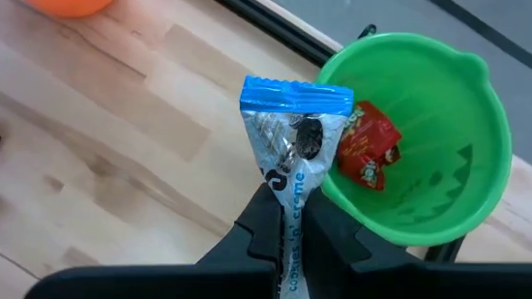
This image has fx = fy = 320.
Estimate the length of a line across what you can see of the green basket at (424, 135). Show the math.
Real size: about 16.6 cm
Edge pixels: (409, 33), (421, 246)
Size in the image = sqrt((421 - 409)^2 + (246 - 33)^2) = 213 px
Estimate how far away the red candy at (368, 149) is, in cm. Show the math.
Real size: about 7.9 cm
Edge pixels: (354, 182), (385, 115)
Size in the image = sqrt((385 - 354)^2 + (182 - 115)^2) = 74 px
Depth = focal length * real size / size in the image = 320 * 7.9 / 74 = 34.2 cm
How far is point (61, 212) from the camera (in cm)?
32.0
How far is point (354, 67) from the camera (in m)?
0.272
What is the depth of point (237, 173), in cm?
34.9
